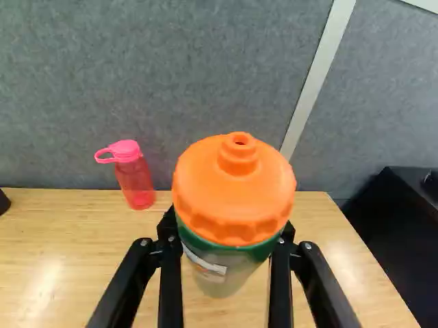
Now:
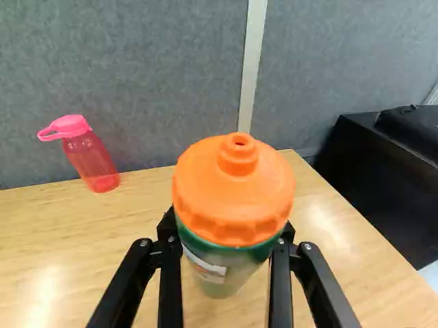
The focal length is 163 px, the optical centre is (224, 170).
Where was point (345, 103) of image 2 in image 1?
[393, 155]
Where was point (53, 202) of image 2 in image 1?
[93, 212]
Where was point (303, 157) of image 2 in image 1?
[335, 199]
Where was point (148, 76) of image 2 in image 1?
[202, 111]
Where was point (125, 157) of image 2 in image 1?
[162, 176]
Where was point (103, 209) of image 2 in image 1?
[137, 229]
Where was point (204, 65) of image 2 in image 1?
[256, 106]
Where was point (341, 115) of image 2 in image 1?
[386, 167]
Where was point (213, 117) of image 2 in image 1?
hidden
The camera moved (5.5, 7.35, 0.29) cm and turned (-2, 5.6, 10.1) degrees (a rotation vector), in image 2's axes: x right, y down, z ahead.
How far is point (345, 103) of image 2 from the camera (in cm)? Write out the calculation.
Match in image 1: (393, 155)
Lens distortion: too large to triangulate
Estimated depth ≈ 54.7 cm
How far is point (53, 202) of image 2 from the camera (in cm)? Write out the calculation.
Match in image 1: (93, 212)
Lens distortion: small
With the camera's turn undone = (93, 212) rotated by (2, -5.6, -10.1) degrees = (76, 235)
Parallax in y = 235 − 202 = 33 px
Pixels from centre = 235 − 170 = 65 px
Depth = (focal length × move down − pixels from centre × move ahead) ÷ parallax = (163 × 7.35 − 65 × 0.29) ÷ 33 = (1198.05 − 18.85) ÷ 33 = 1179.2 ÷ 33 = 35.7 cm
